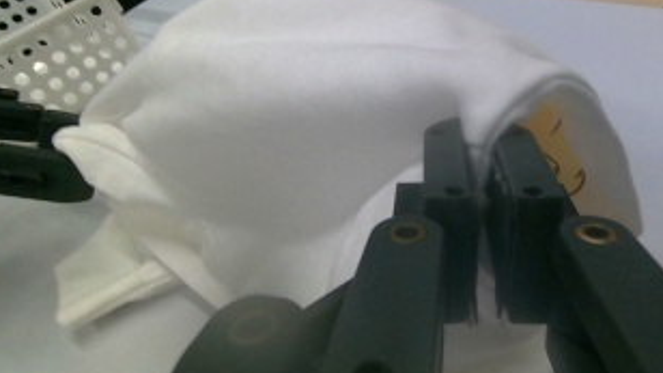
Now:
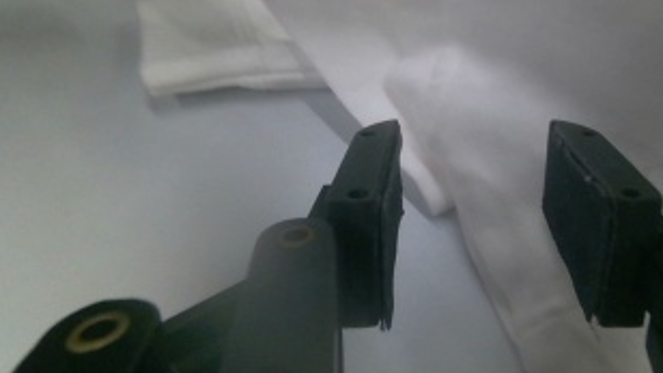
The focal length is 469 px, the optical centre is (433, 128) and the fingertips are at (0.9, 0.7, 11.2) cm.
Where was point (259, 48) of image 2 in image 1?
[137, 270]
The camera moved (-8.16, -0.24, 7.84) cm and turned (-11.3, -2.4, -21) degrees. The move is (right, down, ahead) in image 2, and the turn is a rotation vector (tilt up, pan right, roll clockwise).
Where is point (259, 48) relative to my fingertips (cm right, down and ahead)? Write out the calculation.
Same point in image 1: (137, 270)
Lens distortion: small
Without the rotation = (137, 270) rotated by (11.3, 2.4, 21) degrees = (155, 68)
Parallax in x = 155 − 259 = -104 px
Pixels from centre = 155 − 433 = -278 px
Depth = (focal length × move right − pixels from centre × move ahead) / parallax = (469 × (-8.16) − (-278) × 7.84) / (-104) = (-3827.04 − (-2179.52)) / (-104) = -1647.52 / (-104) = 15.8 cm
Right of the camera = (x − centre x) × depth / focal length = (259 − 433) × 15.8 / 469 = -5.9 cm
Down from the camera = (y − centre y) × depth / focal length = (48 − 128) × 15.8 / 469 = -2.7 cm
From the fingertips = (right, down, depth) − fingertips = (-5.9, -2.7, 15.8) − (0.9, 0.7, 11.2) = (-6.8, -3.4, 4.6) cm
If I closed now, would that point be between the fingertips? no
